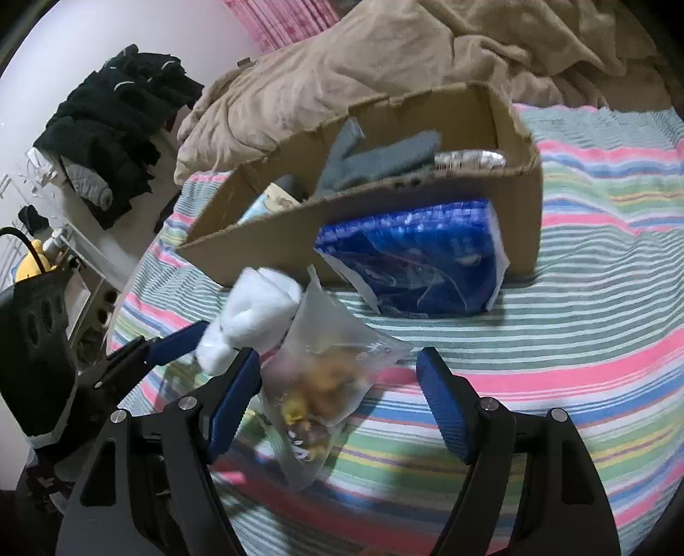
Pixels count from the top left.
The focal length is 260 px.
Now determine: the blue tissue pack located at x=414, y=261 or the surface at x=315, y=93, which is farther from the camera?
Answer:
The surface at x=315, y=93, I'd say.
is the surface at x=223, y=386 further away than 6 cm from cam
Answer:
Yes.
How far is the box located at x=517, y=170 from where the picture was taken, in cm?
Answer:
Depth: 6.7 cm.
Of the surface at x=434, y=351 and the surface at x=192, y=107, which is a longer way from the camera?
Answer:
The surface at x=192, y=107, by depth.
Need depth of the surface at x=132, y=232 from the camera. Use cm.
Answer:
Depth: 132.8 cm.
